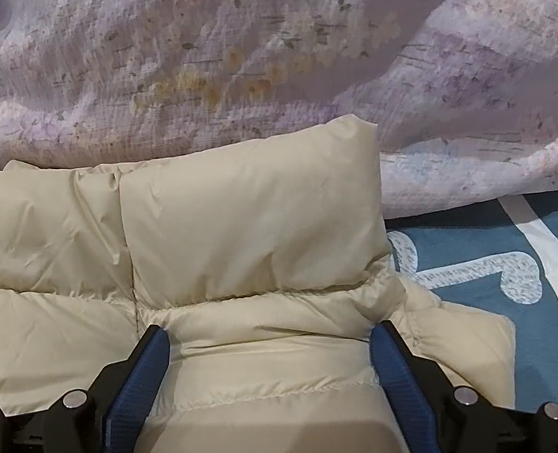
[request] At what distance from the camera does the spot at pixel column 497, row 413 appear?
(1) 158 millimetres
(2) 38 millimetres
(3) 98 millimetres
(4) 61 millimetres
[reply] 4
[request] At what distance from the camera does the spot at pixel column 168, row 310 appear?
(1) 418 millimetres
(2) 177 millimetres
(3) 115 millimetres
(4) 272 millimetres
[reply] 3
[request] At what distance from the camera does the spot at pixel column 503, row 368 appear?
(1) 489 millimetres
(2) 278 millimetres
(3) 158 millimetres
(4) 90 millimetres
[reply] 4
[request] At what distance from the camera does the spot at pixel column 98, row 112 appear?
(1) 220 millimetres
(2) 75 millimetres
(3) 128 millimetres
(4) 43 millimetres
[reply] 3
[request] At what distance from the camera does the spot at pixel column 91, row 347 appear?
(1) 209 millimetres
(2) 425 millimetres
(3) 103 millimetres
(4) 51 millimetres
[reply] 3
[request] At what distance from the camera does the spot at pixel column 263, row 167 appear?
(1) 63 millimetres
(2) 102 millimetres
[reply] 2
